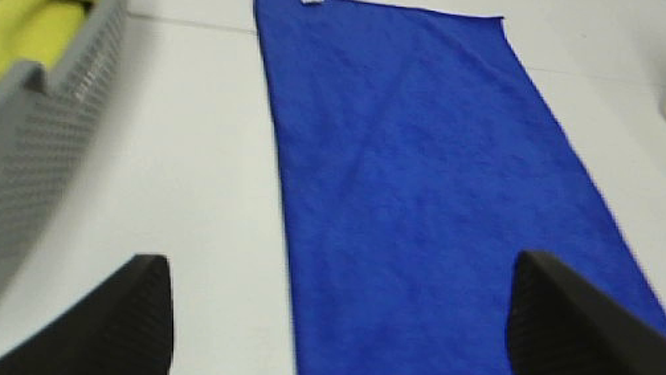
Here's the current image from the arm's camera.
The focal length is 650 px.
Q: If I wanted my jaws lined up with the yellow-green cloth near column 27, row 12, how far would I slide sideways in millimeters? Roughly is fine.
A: left: 201 millimeters
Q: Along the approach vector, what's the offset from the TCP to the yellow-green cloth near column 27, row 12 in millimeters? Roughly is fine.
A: 332 millimeters
